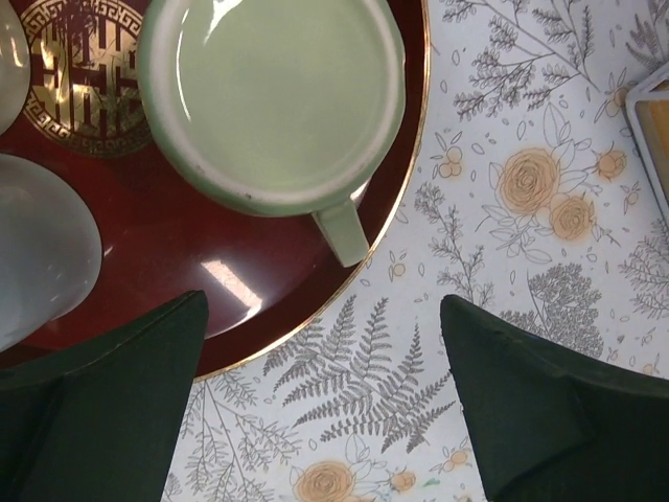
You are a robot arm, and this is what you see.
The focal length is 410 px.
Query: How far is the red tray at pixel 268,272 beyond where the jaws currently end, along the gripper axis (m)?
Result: About 0.054 metres.
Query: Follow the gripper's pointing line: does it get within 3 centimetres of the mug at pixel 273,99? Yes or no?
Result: No
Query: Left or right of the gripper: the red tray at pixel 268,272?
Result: It's left for the red tray at pixel 268,272.
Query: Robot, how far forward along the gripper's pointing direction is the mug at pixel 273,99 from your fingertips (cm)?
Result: Approx. 2.7 centimetres.
